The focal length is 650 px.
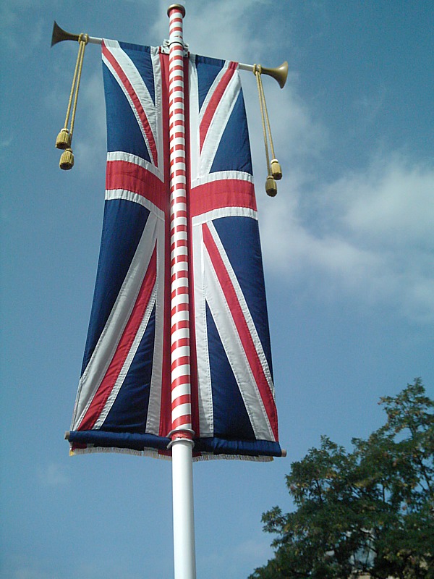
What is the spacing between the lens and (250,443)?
5957 mm

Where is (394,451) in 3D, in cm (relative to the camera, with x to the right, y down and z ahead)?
(340, 309, 1247)

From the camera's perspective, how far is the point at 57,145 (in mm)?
7105

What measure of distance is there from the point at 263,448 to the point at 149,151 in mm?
3372

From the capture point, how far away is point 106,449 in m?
5.55

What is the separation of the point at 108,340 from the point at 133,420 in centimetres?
76

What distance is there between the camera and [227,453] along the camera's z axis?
590 cm

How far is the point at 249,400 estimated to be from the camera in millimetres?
6137

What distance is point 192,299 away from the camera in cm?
654

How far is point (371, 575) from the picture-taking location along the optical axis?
36.1ft

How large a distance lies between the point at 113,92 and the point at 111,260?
2.20m

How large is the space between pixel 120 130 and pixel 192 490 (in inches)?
150

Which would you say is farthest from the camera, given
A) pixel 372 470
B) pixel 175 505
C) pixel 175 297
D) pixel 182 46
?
pixel 372 470

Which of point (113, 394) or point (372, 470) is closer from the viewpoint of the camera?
point (113, 394)

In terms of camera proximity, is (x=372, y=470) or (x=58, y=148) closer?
(x=58, y=148)

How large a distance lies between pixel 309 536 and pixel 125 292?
7254 mm

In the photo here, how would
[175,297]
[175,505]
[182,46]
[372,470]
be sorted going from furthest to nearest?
[372,470] → [182,46] → [175,297] → [175,505]

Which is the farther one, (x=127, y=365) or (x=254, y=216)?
(x=254, y=216)

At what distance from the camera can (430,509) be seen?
11.4 m

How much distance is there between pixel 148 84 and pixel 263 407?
4.01 m

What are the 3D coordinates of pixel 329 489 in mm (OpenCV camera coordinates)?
(2147, 3817, 12438)

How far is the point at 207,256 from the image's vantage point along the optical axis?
6.77 m

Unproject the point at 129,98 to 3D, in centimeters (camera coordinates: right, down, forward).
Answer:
(-98, -215, 734)
